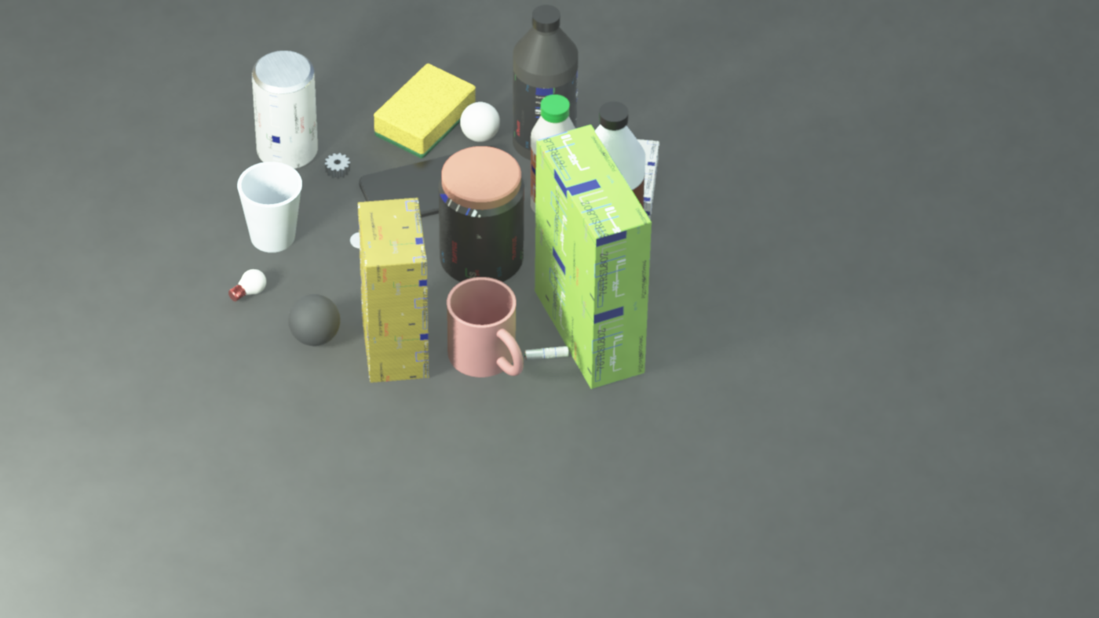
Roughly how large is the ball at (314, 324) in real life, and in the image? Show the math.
Physical size ≈ 5.2 cm
Edge pixels: (314, 294), (314, 345)
Apparent size = 345 - 294 = 51 px
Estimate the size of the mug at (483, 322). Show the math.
Physical size ≈ 10.3 cm
Edge pixels: (481, 277), (486, 377)
Apparent size = √((486 - 481)² + (377 - 277)²) = 100 px
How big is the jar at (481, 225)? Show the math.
Physical size ≈ 13.7 cm
Edge pixels: (481, 147), (481, 277)
Apparent size = 277 - 147 = 130 px
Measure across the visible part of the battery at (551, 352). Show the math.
Physical size ≈ 4.5 cm
Edge pixels: (524, 355), (567, 351)
Apparent size = √((567 - 524)² + (355 - 351)²) = 43 px
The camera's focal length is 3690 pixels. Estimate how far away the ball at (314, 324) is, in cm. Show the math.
Distance from the camera = focal length · physical size / apparent size = 3690 · 5.2 / 51 = 376.2 cm
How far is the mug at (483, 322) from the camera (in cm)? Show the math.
Distance from the camera = focal length · physical size / apparent size = 3690 · 10.3 / 100 = 380.1 cm
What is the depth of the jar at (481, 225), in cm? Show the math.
Distance from the camera = focal length · physical size / apparent size = 3690 · 13.7 / 130 = 388.9 cm
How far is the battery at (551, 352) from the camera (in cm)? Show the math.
Distance from the camera = focal length · physical size / apparent size = 3690 · 4.5 / 43 = 386.2 cm
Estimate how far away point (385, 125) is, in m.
4.013
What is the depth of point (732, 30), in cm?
416.3
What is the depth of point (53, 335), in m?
3.828
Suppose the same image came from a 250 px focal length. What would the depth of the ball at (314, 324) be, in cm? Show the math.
Distance from the camera = focal length · physical size / apparent size = 250 · 5.2 / 51 = 25.5 cm
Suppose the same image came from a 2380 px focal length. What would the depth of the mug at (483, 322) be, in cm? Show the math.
Distance from the camera = focal length · physical size / apparent size = 2380 · 10.3 / 100 = 245.1 cm
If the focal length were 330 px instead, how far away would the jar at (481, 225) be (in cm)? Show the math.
Distance from the camera = focal length · physical size / apparent size = 330 · 13.7 / 130 = 34.8 cm
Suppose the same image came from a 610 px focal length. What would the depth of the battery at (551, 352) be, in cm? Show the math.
Distance from the camera = focal length · physical size / apparent size = 610 · 4.5 / 43 = 63.8 cm
